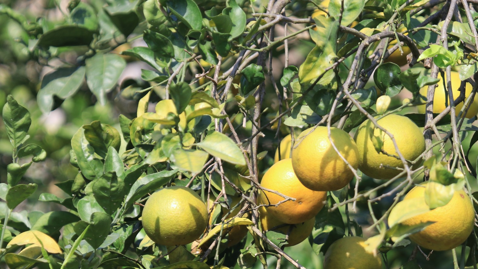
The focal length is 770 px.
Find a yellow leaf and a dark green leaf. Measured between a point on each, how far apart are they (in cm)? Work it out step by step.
Yellow leaf: pixel (223, 227), depth ≈ 86.6 cm
Dark green leaf: pixel (103, 73), depth ≈ 92.1 cm
Difference in the image plane ≈ 23.6 cm
Depth difference = 92.1 - 86.6 = 5.5 cm
Distance = √(difference in the image plane² + depth difference²) = √(23.6² + 5.5²) = 24.2 cm
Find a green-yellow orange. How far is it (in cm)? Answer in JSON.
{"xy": [443, 221], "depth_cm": 73.8}
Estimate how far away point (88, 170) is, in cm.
93.3
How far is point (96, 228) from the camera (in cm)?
80.5
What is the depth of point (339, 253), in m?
0.950
